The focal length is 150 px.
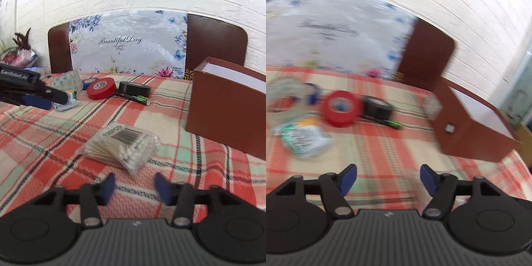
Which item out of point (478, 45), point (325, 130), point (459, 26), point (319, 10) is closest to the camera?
point (325, 130)

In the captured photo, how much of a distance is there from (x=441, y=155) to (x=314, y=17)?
18.24 inches

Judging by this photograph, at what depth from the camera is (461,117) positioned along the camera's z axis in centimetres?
28.5

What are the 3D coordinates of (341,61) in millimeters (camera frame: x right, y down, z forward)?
(-165, -210, 386)

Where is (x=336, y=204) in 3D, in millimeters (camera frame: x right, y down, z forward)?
(-29, 34, 63)

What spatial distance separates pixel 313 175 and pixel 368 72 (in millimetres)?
375

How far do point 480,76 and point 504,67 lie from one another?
0.687 feet

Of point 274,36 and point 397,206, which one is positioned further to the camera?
point 274,36

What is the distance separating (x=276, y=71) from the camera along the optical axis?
0.268 m

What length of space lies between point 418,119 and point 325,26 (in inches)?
13.88

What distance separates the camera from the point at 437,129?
0.353 meters

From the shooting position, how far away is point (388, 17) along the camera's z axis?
0.342 metres

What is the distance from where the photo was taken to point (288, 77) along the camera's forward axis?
19.4 cm

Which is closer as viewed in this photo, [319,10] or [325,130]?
[325,130]

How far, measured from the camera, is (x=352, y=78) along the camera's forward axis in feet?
1.264

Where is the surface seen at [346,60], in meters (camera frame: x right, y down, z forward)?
(-0.150, -0.213, 0.392)

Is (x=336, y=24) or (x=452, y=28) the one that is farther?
(x=452, y=28)

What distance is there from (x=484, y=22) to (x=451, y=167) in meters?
0.609

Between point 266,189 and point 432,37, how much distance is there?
561mm

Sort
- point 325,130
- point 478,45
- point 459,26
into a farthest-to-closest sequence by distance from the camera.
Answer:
point 478,45 → point 459,26 → point 325,130

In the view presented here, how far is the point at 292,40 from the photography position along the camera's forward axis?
0.279 meters

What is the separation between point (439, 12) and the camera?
14.97 inches

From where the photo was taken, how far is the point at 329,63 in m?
0.376
